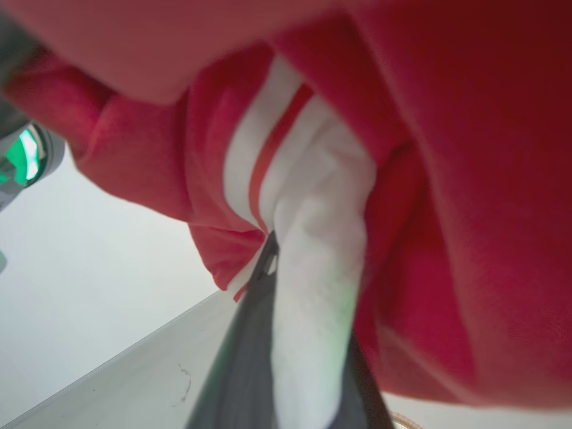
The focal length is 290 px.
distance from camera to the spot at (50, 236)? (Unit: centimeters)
50.6

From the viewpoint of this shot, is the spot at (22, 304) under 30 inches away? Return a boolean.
true

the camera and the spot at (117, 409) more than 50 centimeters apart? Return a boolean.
true

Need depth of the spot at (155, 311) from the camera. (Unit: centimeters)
69.2

